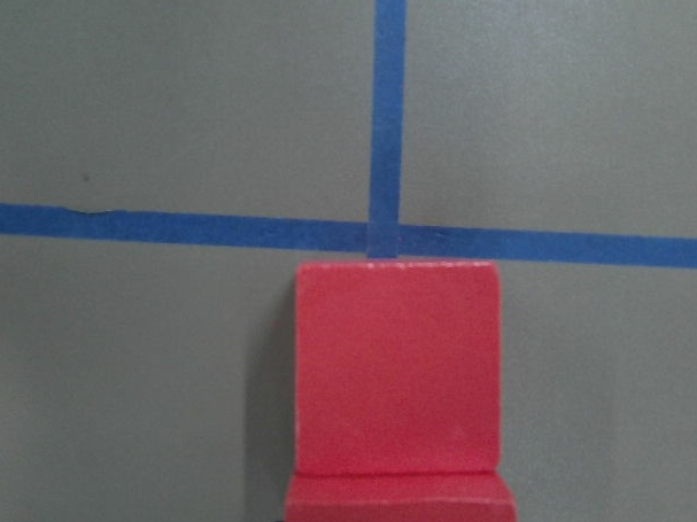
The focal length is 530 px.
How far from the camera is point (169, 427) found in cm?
17.6

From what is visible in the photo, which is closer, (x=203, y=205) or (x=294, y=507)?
(x=294, y=507)

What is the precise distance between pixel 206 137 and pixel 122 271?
52mm

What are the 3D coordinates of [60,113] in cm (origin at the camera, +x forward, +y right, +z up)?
(17.2, -9.4, 4.8)

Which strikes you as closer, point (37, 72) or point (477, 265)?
point (477, 265)

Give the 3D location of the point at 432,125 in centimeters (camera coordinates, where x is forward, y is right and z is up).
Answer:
(17.4, 2.8, 4.5)

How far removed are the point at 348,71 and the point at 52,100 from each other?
0.097m

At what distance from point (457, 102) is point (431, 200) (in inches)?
1.30

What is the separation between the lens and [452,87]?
0.571 ft

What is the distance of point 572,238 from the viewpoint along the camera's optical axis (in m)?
0.176

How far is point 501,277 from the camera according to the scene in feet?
0.578

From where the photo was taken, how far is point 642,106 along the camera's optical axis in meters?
0.176

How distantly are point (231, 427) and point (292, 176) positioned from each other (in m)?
0.086

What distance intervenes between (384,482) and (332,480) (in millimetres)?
13

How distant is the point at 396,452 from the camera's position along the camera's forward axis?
0.135 metres

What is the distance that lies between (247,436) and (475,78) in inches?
5.53

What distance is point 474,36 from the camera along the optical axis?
174 millimetres

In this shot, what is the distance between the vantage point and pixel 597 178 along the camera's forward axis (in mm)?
176

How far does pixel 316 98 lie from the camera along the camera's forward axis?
17.3 centimetres

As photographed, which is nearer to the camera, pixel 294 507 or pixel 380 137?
pixel 294 507

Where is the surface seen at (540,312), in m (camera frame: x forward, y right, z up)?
(0.177, 0.064, -0.017)
